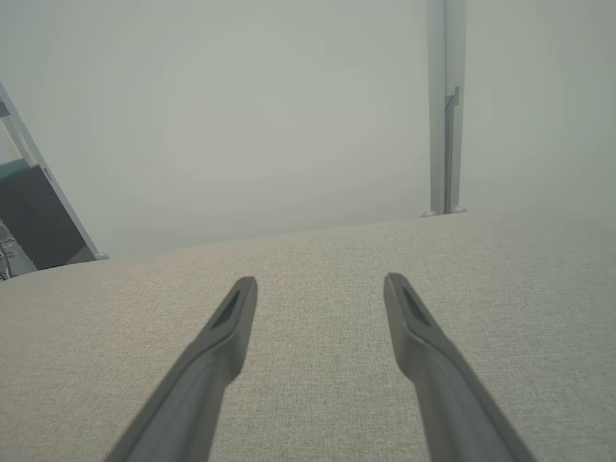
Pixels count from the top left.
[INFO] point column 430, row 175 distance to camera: 29.0 in
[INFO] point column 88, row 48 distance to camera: 27.8 in
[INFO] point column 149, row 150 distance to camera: 31.4 in
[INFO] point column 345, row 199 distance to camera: 31.1 in
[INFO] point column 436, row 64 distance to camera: 25.2 in
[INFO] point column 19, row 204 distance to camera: 57.0 in
